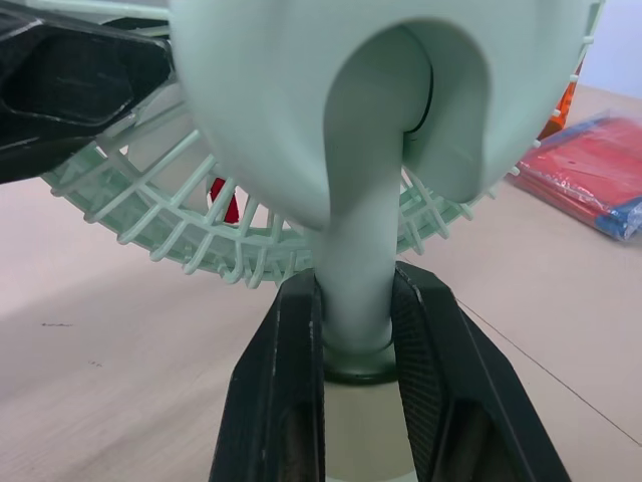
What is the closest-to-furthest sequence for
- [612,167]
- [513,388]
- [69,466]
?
[513,388]
[69,466]
[612,167]

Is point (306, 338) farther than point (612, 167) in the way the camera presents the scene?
No

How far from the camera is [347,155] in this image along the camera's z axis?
0.063 metres

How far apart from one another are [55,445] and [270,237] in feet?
0.658

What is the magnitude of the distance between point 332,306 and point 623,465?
0.177 meters

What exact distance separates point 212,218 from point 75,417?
0.649 feet

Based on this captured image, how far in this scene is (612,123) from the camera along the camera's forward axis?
375mm

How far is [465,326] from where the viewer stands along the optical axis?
0.217 feet

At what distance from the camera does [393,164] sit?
0.220 feet

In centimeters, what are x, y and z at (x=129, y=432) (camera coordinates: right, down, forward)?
(-10.3, 10.1, 20.7)

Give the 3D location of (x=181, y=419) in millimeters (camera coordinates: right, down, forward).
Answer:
(-76, 95, 210)

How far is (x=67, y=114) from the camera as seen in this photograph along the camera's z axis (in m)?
0.060

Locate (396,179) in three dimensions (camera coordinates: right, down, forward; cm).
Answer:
(1.3, -1.1, 7.0)

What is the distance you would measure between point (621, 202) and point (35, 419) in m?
0.407

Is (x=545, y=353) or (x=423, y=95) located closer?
(x=423, y=95)

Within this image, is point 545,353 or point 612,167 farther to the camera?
point 612,167

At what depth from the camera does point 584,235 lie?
0.958 ft

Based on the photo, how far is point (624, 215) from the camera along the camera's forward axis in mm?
275

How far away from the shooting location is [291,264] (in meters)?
0.101

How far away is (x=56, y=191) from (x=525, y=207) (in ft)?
1.099

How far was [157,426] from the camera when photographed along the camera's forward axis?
20.8 cm

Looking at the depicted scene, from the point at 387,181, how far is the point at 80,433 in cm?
22.9

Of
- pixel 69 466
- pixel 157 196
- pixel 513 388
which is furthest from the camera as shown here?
pixel 69 466
